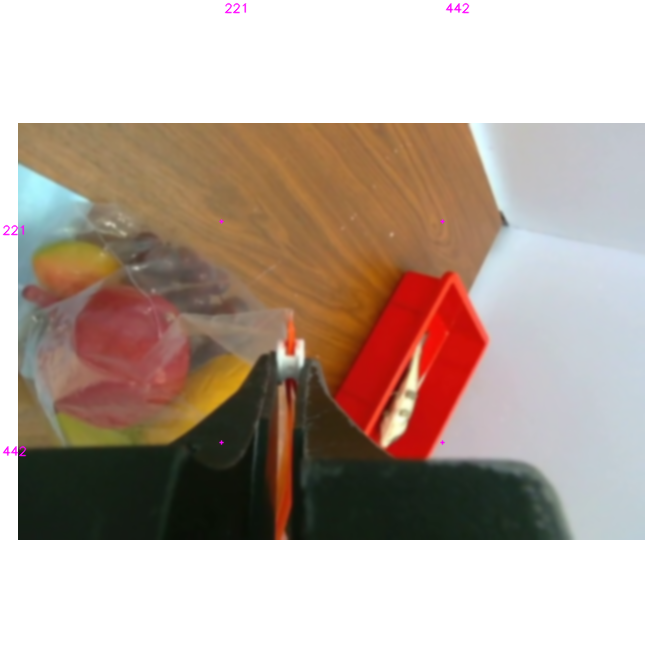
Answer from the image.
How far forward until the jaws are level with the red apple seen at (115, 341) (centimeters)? 3.9 centimetres
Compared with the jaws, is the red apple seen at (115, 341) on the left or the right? left
